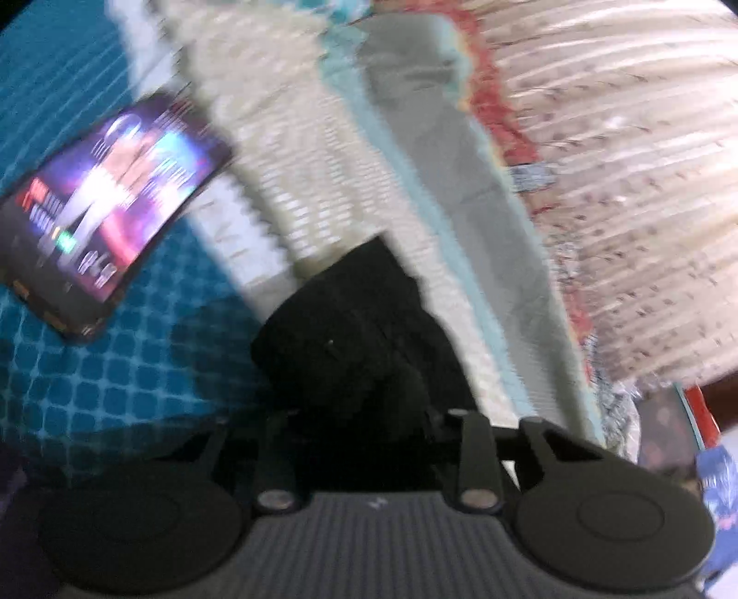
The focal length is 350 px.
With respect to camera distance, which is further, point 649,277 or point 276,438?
point 649,277

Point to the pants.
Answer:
(351, 332)

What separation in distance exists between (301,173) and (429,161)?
1.202 ft

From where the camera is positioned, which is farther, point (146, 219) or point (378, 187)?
point (378, 187)

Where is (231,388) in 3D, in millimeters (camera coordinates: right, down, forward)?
(-63, 30, 136)

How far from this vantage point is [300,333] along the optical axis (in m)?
0.126

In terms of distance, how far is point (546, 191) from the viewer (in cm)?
93.0

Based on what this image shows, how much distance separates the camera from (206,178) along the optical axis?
6.35 inches

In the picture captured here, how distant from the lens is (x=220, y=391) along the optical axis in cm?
13.1

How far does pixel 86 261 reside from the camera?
0.095 meters

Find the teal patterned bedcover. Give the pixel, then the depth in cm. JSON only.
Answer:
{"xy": [116, 378], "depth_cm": 9.7}

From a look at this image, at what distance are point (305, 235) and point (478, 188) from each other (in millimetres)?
491

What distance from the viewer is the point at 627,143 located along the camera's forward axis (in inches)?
36.57

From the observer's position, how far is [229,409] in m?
0.130

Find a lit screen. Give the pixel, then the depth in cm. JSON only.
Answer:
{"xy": [106, 217], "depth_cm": 10.6}

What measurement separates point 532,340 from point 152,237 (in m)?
0.683

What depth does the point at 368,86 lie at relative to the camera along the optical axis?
0.461 metres

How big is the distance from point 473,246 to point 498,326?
145 mm

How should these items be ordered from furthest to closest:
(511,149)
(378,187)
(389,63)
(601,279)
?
1. (601,279)
2. (511,149)
3. (389,63)
4. (378,187)

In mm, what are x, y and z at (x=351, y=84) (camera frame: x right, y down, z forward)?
(-40, -352, 432)
